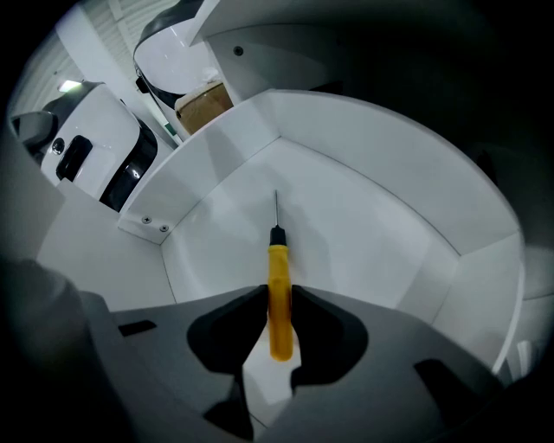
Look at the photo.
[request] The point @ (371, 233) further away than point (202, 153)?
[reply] no
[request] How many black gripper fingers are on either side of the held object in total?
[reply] Two
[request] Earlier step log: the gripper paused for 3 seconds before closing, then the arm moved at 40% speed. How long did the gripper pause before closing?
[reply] 3 seconds
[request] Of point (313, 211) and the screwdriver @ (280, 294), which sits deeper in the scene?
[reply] point (313, 211)
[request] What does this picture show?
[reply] A gripper with black fingers holds a yellow-handled screwdriver over a white tray-like surface with raised sides, with white and black equipment in the background.
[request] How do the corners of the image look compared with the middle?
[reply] Much darker, nearly black
